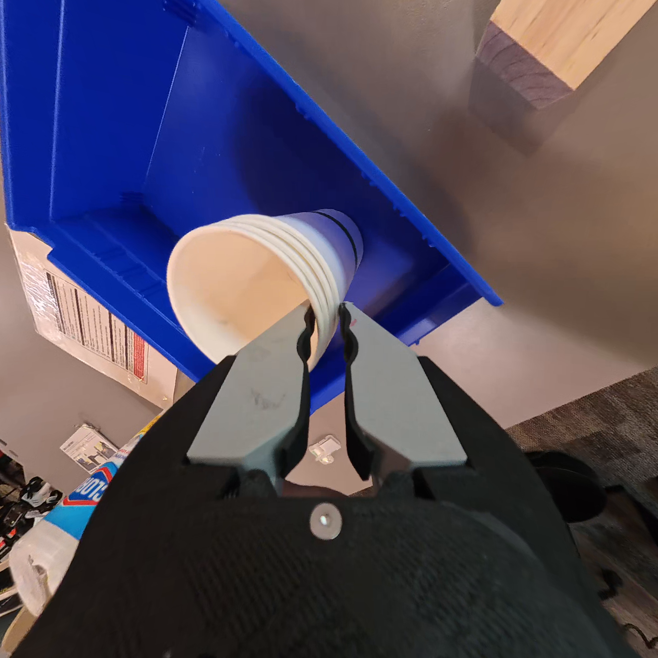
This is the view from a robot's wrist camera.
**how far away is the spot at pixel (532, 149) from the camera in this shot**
17.7 centimetres

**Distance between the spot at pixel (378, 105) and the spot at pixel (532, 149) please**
10.5 centimetres

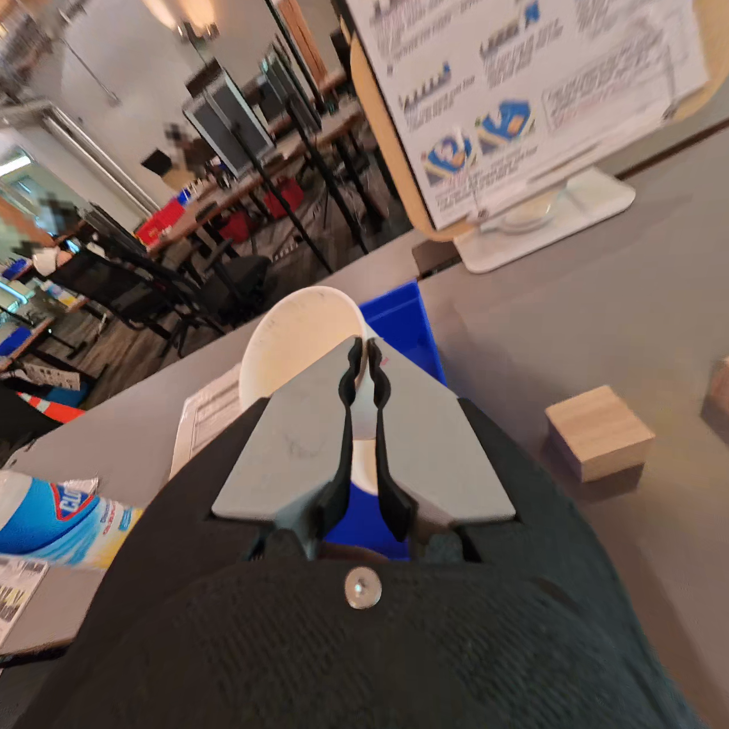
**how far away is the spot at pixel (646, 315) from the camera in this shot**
32.6 centimetres

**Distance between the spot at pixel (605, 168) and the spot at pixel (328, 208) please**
324.2 centimetres

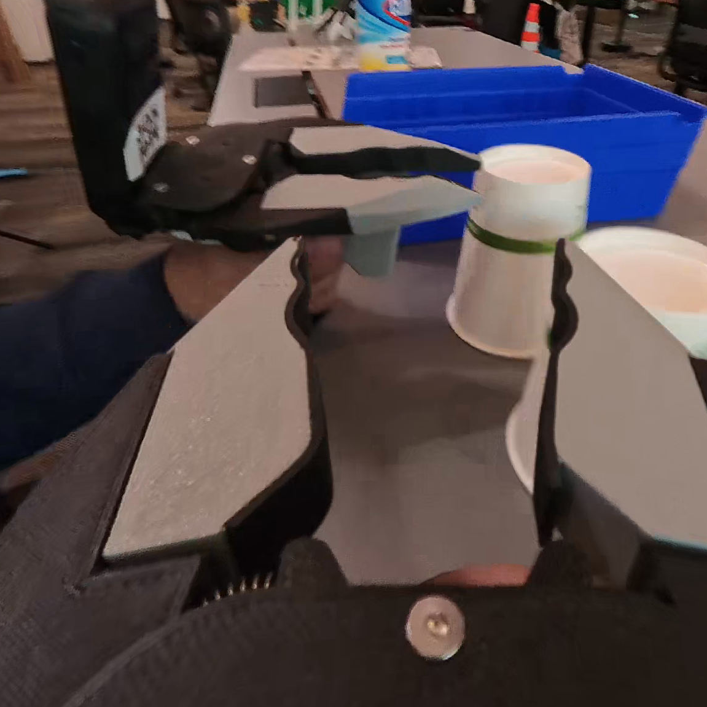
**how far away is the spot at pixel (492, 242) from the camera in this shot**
26.3 centimetres

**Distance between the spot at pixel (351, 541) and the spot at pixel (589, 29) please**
479.9 centimetres

